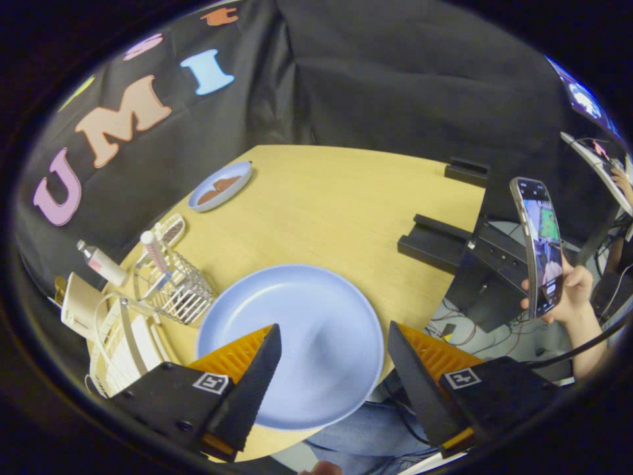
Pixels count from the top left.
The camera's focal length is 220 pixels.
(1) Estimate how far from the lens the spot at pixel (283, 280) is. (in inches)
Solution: 10.0 inches
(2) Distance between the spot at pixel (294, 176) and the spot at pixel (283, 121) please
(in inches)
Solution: 26.8 inches
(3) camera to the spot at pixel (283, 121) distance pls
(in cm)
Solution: 91.3 centimetres
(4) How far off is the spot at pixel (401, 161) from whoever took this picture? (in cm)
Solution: 38.3 centimetres
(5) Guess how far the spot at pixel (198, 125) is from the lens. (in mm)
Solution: 683 millimetres
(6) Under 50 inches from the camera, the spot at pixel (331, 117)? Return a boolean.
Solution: true
